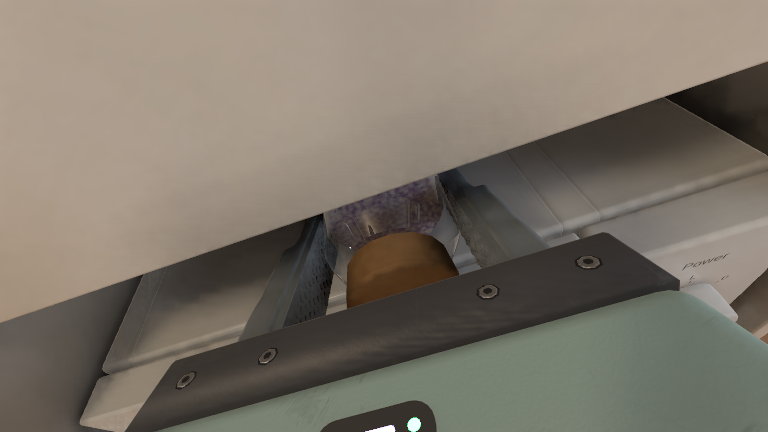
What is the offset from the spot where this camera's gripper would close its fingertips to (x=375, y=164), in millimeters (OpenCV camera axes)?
(-3, -10, -104)

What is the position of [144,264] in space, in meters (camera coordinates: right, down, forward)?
(-0.070, 0.014, 0.093)

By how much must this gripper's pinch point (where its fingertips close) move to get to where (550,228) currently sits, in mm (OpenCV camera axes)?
(97, 11, 3)

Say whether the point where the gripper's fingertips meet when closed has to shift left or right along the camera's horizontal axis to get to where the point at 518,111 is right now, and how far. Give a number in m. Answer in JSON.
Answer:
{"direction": "right", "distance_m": 0.031}

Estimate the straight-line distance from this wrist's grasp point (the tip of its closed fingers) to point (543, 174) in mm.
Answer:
114

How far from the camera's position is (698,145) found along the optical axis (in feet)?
0.64

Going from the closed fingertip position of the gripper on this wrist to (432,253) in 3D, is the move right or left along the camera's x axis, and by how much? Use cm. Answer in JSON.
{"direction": "right", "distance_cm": 1.8}

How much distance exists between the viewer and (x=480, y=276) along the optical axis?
0.235 ft

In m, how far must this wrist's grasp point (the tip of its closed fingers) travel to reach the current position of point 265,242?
0.12

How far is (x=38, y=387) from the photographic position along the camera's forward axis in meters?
0.19

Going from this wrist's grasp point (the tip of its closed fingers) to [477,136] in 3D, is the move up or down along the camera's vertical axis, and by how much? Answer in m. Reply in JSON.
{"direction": "up", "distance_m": 0.017}

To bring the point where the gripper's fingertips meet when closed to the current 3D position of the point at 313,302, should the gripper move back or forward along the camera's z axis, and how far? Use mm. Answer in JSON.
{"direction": "back", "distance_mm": 58}

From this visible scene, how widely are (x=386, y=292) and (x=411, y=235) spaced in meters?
0.03

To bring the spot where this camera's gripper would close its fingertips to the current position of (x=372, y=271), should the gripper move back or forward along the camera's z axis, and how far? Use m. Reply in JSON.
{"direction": "back", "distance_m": 0.063}

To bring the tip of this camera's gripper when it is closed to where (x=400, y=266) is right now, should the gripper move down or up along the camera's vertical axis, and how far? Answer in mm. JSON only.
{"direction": "down", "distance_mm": 22}

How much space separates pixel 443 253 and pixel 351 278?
0.130 feet

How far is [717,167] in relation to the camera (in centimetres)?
18.3

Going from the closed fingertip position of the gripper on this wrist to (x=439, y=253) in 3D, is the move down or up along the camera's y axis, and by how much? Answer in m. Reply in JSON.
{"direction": "down", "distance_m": 0.019}

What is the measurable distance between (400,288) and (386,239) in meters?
0.02

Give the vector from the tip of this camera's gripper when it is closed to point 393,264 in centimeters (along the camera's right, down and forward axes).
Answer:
(0.2, 2.2, -6.5)
